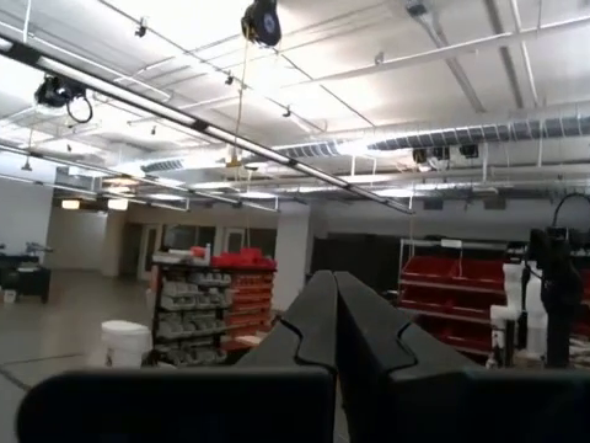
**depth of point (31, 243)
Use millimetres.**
5686 millimetres.

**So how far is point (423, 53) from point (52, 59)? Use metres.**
2.694 metres.

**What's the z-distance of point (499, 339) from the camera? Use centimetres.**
239.0 centimetres.

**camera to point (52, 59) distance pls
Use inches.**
99.4 inches.

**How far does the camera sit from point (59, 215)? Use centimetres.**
588.0 centimetres.

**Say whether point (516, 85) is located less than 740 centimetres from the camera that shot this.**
Yes.

